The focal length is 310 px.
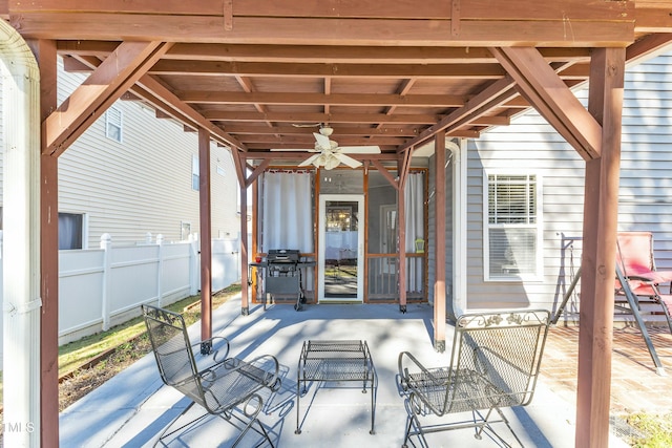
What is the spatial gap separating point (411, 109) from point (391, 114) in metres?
0.23

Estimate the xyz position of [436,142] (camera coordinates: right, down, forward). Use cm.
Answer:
(124, -101, 378)

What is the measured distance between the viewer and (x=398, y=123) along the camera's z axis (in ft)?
12.0

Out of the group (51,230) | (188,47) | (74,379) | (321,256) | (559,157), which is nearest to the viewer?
(51,230)

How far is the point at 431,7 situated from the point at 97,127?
728cm

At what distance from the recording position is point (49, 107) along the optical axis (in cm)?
178

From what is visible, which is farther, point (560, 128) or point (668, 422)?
point (668, 422)

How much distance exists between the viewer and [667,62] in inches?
182

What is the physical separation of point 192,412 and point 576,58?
3.90 metres

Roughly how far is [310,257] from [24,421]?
455 centimetres

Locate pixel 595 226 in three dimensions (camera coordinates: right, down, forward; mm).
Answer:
(1578, 13, 1861)

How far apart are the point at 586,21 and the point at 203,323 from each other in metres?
4.21

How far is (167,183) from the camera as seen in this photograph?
9086 mm

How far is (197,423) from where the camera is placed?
232 cm

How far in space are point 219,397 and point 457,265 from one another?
369cm

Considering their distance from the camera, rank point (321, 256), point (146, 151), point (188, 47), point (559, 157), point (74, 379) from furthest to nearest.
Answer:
point (146, 151) > point (321, 256) > point (559, 157) > point (74, 379) > point (188, 47)

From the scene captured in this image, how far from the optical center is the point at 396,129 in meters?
4.13

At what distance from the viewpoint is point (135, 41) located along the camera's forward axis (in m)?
1.83

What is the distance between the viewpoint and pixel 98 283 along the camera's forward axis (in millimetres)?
4242

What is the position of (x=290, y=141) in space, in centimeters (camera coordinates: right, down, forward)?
(-70, -127, 470)

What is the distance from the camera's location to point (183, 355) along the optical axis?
7.35 feet

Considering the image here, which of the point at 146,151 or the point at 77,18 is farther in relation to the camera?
the point at 146,151

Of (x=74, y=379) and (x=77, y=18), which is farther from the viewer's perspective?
(x=74, y=379)
